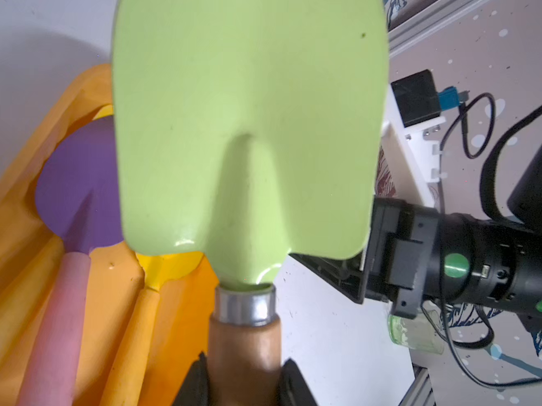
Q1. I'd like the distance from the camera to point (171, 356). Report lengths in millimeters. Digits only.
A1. 202

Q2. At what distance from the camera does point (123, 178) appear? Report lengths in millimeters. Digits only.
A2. 65

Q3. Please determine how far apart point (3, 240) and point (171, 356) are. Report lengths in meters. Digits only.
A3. 0.136

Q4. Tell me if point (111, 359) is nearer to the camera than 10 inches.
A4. Yes

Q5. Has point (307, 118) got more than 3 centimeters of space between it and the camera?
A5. Yes

